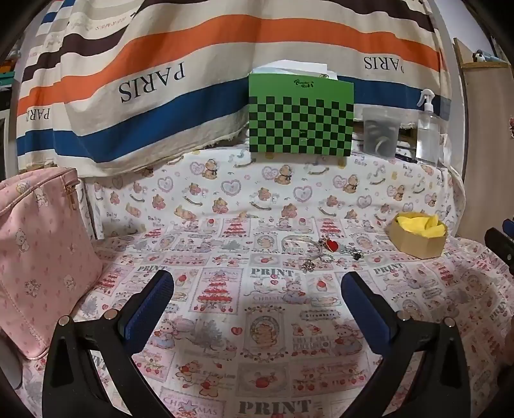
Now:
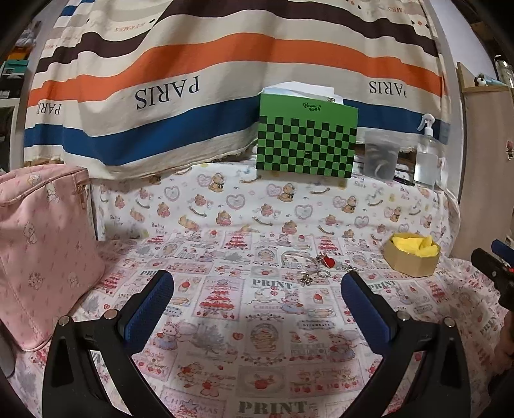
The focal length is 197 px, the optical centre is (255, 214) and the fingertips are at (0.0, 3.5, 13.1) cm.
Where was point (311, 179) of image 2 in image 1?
[309, 159]
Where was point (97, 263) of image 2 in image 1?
[93, 263]
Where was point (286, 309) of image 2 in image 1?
[287, 299]
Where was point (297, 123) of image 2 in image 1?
[289, 101]
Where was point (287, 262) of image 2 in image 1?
[288, 248]
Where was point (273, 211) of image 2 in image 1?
[271, 195]
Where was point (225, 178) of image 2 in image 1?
[218, 164]
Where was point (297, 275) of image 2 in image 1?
[299, 261]
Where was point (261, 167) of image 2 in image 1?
[255, 149]
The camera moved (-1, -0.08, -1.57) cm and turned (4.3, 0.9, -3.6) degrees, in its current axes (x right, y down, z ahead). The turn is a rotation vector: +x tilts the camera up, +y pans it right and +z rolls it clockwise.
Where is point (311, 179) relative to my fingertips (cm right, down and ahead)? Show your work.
Same point in image 1: (309, 159)
Lens distortion: small
With the camera's turn undone = (309, 159) rotated by (-4.3, -0.9, 3.6) degrees = (308, 178)
Parallax in x = 308 − 311 = -3 px, too small to triangulate
Estimated depth ≈ 35.5 cm
Right of the camera ≈ 10.5 cm
Down from the camera ≈ -6.5 cm
From the fingertips = (right, down, depth) − fingertips = (10.5, -6.5, 35.5) − (0.0, 3.5, 13.1) = (10.5, -10.0, 22.4) cm
Would the fingertips close on that exact spot? no
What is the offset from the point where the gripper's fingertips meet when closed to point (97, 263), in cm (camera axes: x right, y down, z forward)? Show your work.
Same point in image 1: (93, 263)
Lens distortion: too large to triangulate
Estimated depth ≈ 22.4 cm
Right of the camera ≈ -24.4 cm
Down from the camera ≈ 7.6 cm
From the fingertips = (right, down, depth) − fingertips = (-24.4, 7.6, 22.4) − (0.0, 3.5, 13.1) = (-24.4, 4.1, 9.3) cm
Would the fingertips close on that exact spot? no
